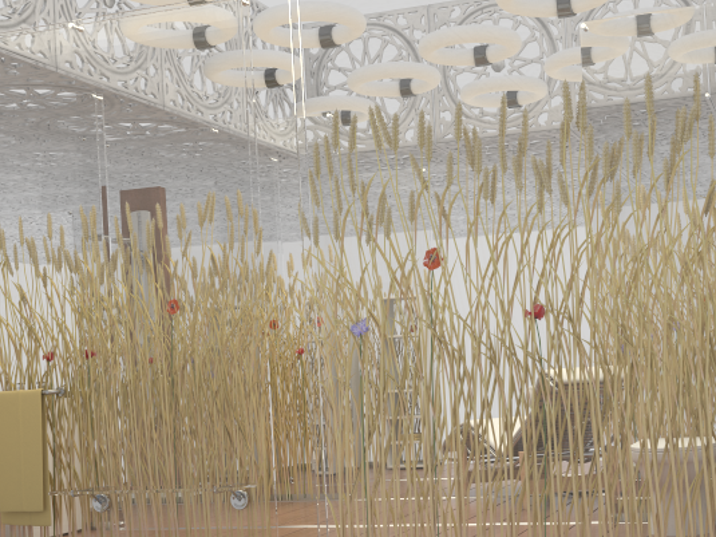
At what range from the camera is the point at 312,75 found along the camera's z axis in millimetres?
3994

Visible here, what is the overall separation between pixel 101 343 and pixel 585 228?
2.88m

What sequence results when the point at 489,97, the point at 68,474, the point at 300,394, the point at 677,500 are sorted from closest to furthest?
the point at 677,500, the point at 489,97, the point at 68,474, the point at 300,394

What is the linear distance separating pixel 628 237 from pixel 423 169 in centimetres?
70

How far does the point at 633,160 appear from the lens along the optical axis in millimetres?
3577

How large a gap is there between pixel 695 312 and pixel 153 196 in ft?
9.71

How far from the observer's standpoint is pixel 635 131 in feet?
11.7

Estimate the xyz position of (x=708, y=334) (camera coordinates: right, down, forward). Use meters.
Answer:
(1.04, 0.19, 3.46)

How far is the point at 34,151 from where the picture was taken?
591 centimetres

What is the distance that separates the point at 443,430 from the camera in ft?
12.3

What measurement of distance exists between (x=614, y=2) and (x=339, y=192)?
41.7 inches

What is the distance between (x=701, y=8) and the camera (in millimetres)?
3528

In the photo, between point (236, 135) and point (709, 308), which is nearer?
point (709, 308)

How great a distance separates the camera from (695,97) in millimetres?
3518

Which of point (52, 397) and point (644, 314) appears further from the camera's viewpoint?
point (52, 397)

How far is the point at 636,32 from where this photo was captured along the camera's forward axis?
3.60 m

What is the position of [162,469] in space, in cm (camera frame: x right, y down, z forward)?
(-91, 94, 555)

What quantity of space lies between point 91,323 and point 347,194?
7.38 ft

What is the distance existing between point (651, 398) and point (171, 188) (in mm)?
2836

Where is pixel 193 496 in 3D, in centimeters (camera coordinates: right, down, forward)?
(-76, 105, 549)

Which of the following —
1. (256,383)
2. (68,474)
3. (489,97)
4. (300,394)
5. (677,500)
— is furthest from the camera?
(300,394)

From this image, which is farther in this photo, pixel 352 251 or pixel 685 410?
pixel 352 251

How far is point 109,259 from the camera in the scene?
18.8 ft
